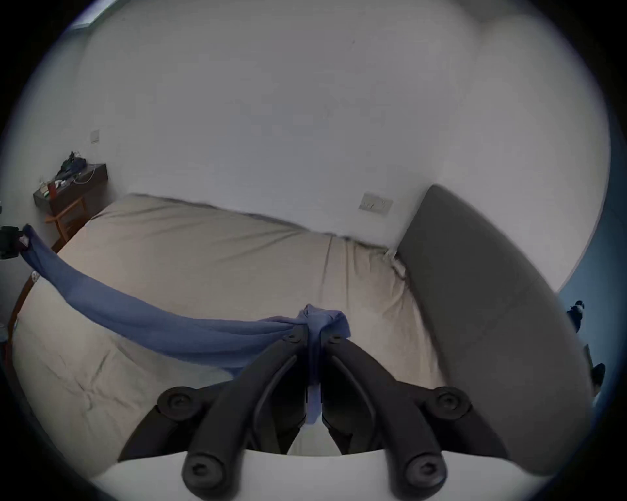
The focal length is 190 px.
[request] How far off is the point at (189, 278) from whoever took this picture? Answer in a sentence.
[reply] I'd estimate 578 mm.
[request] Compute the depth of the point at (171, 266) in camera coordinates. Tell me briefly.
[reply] 586 mm or so.
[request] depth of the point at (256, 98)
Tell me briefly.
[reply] Close to 633 mm.
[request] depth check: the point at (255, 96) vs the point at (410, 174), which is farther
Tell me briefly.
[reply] Looks like the point at (410, 174).
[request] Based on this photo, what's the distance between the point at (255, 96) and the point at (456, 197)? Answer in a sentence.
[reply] It's about 1023 mm.
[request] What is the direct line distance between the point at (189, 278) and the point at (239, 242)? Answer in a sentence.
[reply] The distance is about 294 mm.
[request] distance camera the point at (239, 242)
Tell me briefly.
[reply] About 808 mm from the camera.
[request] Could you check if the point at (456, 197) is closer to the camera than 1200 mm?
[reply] yes
